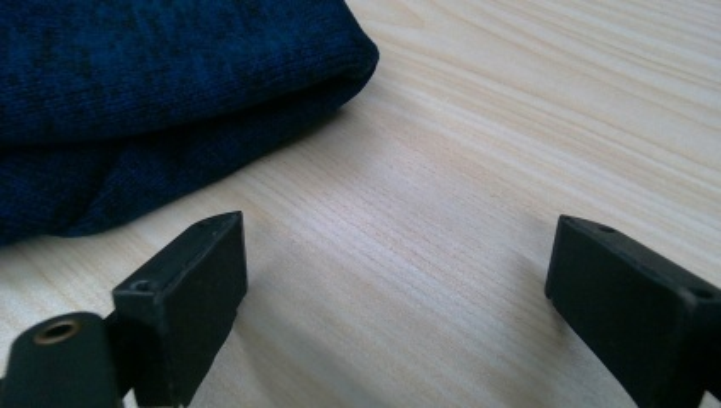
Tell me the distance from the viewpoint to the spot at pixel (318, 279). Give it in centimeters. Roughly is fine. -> It's roughly 10 centimeters from the lens.
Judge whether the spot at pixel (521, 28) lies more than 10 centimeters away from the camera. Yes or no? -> yes
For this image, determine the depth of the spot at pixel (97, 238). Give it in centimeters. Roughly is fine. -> Maybe 11 centimeters.
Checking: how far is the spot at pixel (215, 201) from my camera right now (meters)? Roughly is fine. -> About 0.12 meters.
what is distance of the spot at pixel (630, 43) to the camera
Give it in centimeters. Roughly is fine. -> Close to 15 centimeters.
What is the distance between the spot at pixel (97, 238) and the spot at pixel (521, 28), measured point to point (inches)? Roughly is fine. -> I'd say 7 inches.
